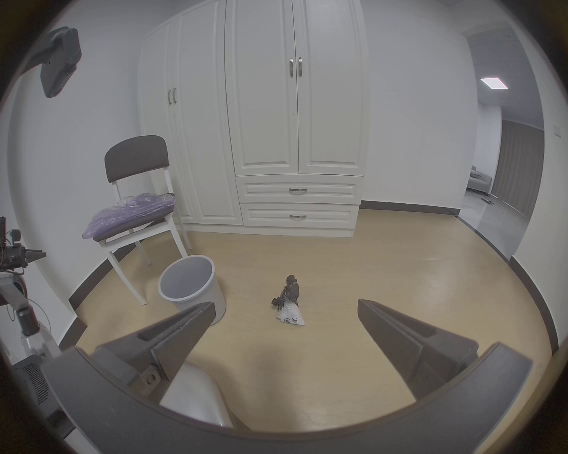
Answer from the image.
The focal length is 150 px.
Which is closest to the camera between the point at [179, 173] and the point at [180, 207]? the point at [179, 173]
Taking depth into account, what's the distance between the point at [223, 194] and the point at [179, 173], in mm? 392 mm
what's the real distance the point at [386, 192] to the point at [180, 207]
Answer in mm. 1917 mm
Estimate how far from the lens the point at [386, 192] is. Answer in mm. 1374 mm
